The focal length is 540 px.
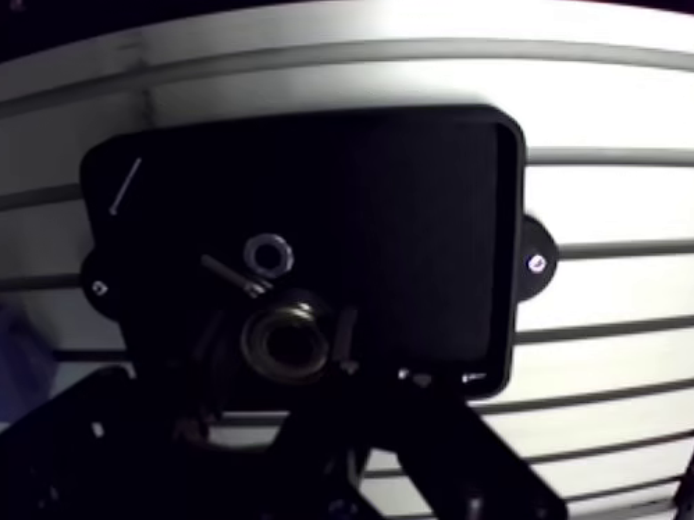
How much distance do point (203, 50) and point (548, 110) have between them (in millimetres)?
156

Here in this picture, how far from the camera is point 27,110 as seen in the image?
0.756 ft

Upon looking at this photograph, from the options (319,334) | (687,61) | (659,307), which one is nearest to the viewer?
(319,334)

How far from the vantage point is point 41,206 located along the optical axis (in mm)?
250

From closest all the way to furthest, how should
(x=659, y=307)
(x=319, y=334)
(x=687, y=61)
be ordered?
(x=319, y=334), (x=687, y=61), (x=659, y=307)

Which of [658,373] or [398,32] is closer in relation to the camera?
[398,32]

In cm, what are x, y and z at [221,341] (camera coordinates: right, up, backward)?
(-3.9, -2.5, -16.1)

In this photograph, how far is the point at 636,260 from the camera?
0.831 feet

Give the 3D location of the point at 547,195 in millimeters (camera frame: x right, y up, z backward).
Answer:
(95, 31, -240)

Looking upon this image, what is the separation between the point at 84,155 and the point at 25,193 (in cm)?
5.2

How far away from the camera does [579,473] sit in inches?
12.71

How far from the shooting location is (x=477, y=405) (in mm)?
296

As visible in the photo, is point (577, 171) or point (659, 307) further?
point (659, 307)

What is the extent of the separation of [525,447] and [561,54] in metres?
0.234

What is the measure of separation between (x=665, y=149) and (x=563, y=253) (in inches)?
3.06

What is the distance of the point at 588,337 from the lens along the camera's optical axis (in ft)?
0.904

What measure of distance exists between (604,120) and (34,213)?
0.293 metres

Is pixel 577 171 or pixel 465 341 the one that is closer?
pixel 577 171

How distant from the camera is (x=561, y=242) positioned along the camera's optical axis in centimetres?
25.0

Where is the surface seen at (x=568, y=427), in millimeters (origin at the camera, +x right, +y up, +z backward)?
(138, -105, -303)

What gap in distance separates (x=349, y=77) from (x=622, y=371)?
228 millimetres

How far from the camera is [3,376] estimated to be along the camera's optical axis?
0.885 ft

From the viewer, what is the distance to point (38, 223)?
25.4 cm
